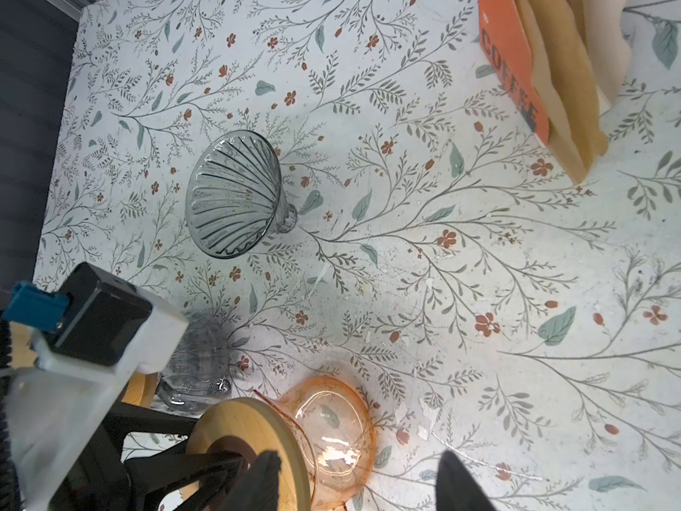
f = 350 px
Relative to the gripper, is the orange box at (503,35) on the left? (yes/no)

no

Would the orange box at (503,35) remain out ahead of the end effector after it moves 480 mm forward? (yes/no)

no

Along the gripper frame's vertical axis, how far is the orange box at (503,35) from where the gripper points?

up by 118 mm

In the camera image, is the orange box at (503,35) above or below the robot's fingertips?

above

